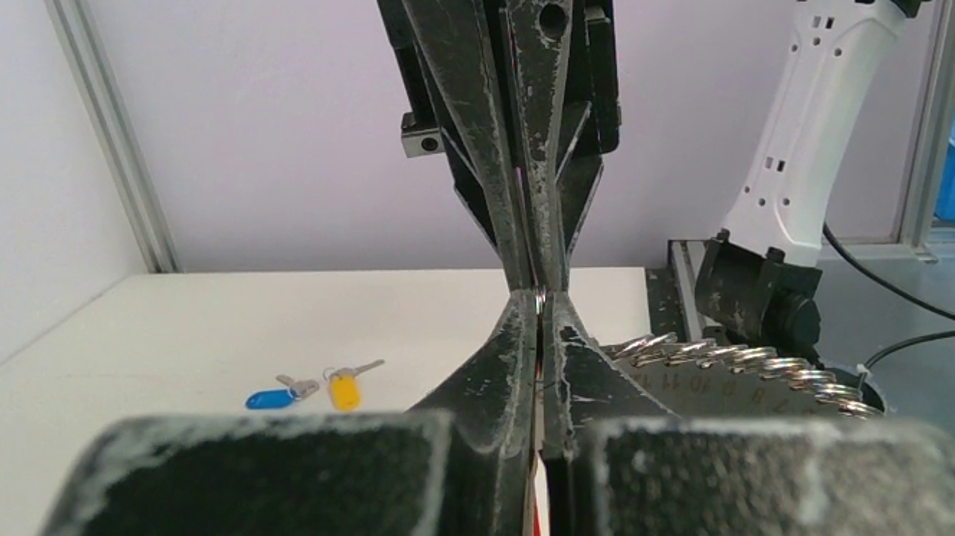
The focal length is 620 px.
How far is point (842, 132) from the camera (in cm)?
43.7
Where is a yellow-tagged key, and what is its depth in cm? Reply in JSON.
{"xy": [344, 377], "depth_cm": 59.9}
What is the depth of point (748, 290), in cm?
45.5
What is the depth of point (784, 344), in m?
0.454
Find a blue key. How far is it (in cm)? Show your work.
Location: (272, 398)
Opposite edges: (248, 398), (295, 398)
Size in pixels = 295 - 248 = 47 px
Real size ≈ 4.7 cm
Depth = focal length · real size / size in pixels = 620 · 4.7 / 47 = 62.0 cm
